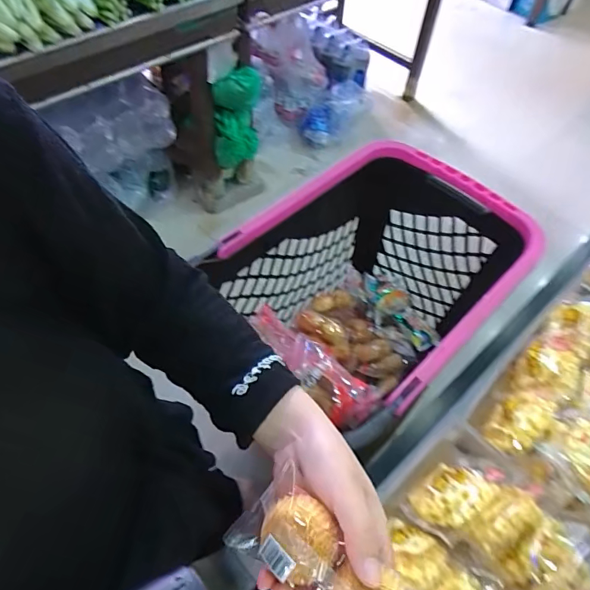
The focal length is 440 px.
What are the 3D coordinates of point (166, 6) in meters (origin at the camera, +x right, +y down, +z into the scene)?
(-0.307, -0.688, 1.052)

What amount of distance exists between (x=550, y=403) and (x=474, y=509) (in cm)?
16.0

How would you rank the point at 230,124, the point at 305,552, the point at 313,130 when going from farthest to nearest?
1. the point at 313,130
2. the point at 230,124
3. the point at 305,552

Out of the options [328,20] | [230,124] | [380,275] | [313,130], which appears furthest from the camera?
[328,20]

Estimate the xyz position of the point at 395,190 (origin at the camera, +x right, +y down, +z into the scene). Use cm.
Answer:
(20.7, -21.5, 91.0)

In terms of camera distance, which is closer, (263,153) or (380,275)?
(380,275)

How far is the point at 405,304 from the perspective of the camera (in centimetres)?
101.0

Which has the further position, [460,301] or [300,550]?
[460,301]

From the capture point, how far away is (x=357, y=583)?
24.7 centimetres

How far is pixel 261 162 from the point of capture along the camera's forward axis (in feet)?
7.12

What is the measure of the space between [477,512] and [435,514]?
0.04 metres

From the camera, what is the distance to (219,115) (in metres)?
1.58

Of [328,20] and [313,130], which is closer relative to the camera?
[313,130]

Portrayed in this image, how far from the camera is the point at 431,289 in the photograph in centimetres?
102.9

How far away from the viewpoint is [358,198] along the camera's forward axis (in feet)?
3.04

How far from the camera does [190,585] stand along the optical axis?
0.23 metres

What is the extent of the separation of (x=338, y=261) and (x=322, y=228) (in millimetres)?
173

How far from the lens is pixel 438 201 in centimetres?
87.5

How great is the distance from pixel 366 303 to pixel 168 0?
84.6 centimetres

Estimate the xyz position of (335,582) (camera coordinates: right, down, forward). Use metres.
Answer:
(0.023, 0.162, 0.249)

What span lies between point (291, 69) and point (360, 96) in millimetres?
371

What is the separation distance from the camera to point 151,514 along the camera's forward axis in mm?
376

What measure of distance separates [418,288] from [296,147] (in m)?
1.34
